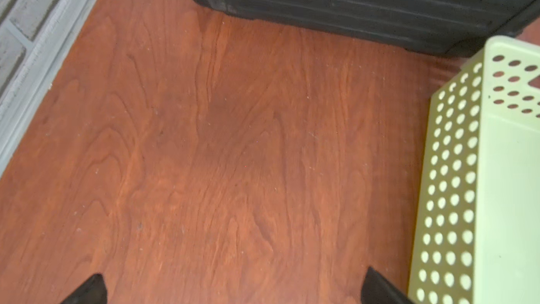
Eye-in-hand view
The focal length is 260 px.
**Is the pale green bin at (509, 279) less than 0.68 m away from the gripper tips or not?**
yep

